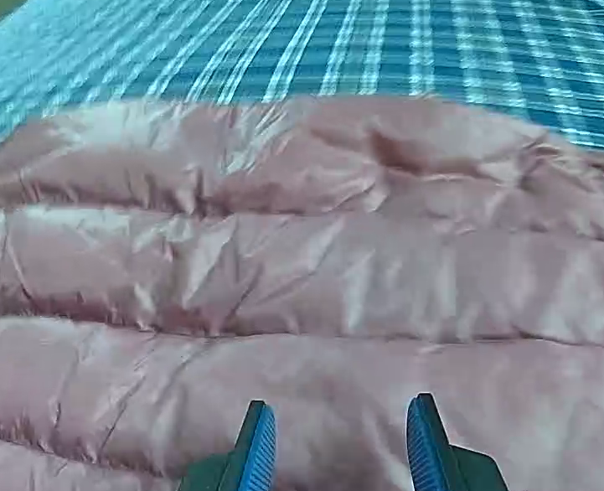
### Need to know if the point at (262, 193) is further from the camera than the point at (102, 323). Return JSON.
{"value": true}

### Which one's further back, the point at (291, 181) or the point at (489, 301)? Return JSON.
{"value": "point at (291, 181)"}

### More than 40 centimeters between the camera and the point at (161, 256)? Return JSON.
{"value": false}

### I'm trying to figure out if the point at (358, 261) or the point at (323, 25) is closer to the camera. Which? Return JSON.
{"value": "point at (358, 261)"}

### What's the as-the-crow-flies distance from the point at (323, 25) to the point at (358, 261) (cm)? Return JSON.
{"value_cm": 31.8}

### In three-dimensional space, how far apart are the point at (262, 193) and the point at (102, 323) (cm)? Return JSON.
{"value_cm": 9.0}

